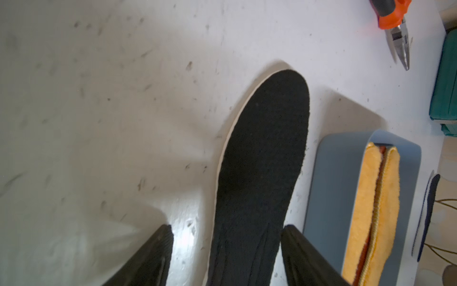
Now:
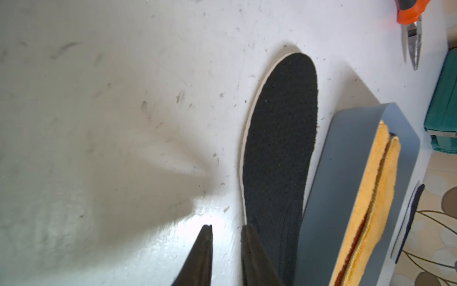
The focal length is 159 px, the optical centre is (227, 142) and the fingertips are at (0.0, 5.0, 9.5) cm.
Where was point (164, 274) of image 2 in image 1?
out of view
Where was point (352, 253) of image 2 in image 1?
[361, 274]
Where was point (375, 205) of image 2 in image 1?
[377, 224]
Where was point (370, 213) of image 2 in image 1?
[373, 233]
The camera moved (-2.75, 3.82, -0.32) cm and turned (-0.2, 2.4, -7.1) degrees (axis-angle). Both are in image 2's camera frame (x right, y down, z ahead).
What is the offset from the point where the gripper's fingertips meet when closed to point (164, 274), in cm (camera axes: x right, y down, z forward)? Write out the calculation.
Same point in image 1: out of view, so can't triangulate
Depth by eye ≈ 10.2 cm
Right of the camera ≈ -4.1 cm
Down from the camera ≈ 8.0 cm
Offset = (right, down, depth) − fingertips = (-4.1, 8.0, 10.2) − (0.0, 5.0, 9.5) = (-4.1, 3.0, 0.7) cm
Would closing now pinch that exact spot? no
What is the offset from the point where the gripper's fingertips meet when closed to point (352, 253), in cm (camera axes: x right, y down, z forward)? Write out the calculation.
Same point in image 1: (361, 274)
Lens distortion: small
Without the rotation = (361, 274) rotated by (0.2, -2.4, 7.1) degrees = (333, 284)
Parallax in y = 284 − 253 = 31 px
Pixels from centre = 284 − 142 = 142 px
Depth = (focal length × move down − pixels from centre × move ahead) / parallax = (159 × 3.82 − 142 × (-0.32)) / 31 = (607.38 − (-45.44)) / 31 = 652.82 / 31 = 21.1 cm
Right of the camera ≈ 16.6 cm
Down from the camera ≈ 13.9 cm
Offset = (right, down, depth) − fingertips = (16.6, 13.9, 21.1) − (0.0, 5.0, 9.5) = (16.6, 8.9, 11.6) cm
Would closing now pinch that exact spot? no
